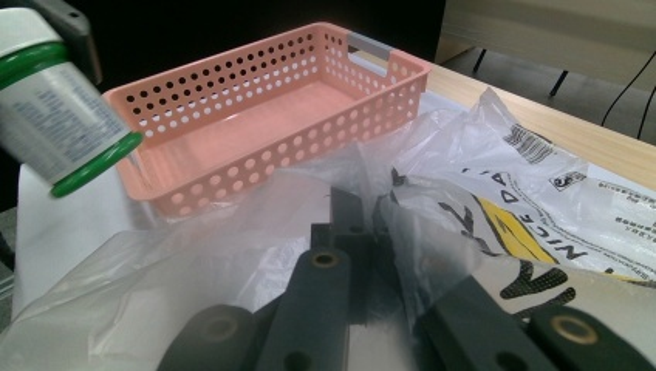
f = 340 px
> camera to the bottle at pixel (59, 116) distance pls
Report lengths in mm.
109
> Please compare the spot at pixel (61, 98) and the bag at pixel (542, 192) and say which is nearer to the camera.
spot at pixel (61, 98)
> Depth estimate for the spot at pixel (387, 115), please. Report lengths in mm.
336
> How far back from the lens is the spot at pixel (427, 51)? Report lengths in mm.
1327
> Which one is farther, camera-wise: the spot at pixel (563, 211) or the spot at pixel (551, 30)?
spot at pixel (551, 30)
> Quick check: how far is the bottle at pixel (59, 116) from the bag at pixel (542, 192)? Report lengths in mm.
302
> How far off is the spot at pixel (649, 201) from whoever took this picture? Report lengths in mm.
229
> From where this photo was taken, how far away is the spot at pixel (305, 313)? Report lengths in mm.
54
